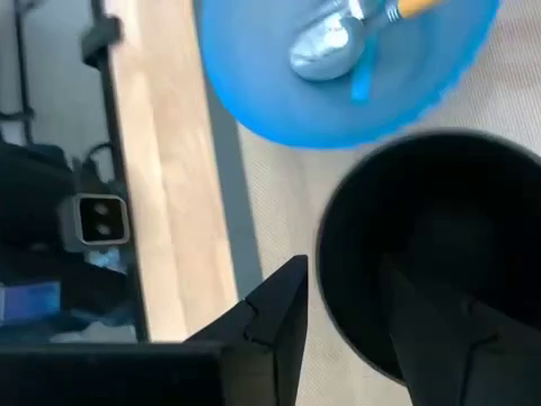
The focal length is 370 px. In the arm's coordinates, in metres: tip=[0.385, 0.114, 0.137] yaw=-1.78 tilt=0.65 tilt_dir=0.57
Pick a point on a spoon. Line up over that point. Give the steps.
Spoon: pixel (329, 51)
Where the gripper would land: (427, 250)
Error right in the picture ≈ -0.055 m
Error up in the picture ≈ 0.132 m
Picture right, in the arm's axes = (cos(yaw), sin(yaw)) = (cos(-1.78), sin(-1.78)) = (-0.208, -0.978)
Picture up, in the arm's axes = (-sin(yaw), cos(yaw)) = (0.978, -0.208)
Move = error right × picture right + error up × picture up = -0.055 × (-0.208, -0.978) + 0.132 × (0.978, -0.208) = (0.141, 0.026) m
New position = tip + move = (0.385, 0.114) + (0.141, 0.026) = (0.526, 0.140) m
Length of the move = √(0.141² + 0.026²) = 0.143 m
Already lined up (within 0.02 m)? 0.143 ≥ 0.02, so no
